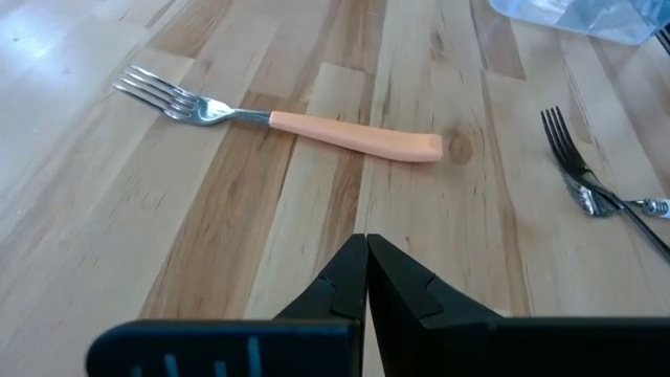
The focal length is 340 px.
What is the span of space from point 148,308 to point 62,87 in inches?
6.33

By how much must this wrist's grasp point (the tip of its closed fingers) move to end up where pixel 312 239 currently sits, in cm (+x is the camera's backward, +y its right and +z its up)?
(-7.2, -2.3, -0.6)

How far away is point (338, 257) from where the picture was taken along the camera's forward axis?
8.5cm

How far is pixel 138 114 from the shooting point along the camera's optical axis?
21.0cm

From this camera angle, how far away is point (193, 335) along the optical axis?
0.034m

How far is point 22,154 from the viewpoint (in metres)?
0.182

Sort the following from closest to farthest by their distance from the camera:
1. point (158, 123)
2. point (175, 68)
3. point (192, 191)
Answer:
point (192, 191)
point (158, 123)
point (175, 68)

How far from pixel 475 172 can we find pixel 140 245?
20.3 cm

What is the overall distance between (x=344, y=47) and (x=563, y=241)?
8.46 inches

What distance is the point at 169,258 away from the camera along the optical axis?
0.539ft

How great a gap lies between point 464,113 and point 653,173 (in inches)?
5.93

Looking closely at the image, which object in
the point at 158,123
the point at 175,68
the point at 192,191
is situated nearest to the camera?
the point at 192,191

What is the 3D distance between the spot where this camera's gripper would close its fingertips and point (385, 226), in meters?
0.085

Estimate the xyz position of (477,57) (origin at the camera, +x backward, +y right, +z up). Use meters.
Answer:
(-0.308, 0.128, 0.123)

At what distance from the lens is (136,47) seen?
24.4 centimetres

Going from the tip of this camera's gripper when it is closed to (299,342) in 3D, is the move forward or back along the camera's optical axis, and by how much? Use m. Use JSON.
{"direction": "back", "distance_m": 0.075}

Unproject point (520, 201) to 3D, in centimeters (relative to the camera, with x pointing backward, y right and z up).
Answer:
(-21.9, 11.9, -0.7)

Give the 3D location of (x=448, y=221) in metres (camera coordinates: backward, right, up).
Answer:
(-0.201, 0.066, -0.018)

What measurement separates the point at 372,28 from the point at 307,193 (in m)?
0.190

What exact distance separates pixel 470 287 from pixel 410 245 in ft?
0.124

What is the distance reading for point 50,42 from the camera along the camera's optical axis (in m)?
0.233

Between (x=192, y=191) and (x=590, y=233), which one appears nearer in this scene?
(x=192, y=191)

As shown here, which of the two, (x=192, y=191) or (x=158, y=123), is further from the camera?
(x=158, y=123)

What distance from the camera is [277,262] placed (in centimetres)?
17.1

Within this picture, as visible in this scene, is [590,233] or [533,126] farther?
[533,126]

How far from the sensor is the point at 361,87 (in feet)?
0.845

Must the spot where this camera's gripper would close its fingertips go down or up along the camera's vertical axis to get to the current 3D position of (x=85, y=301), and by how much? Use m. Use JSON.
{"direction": "down", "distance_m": 0.029}
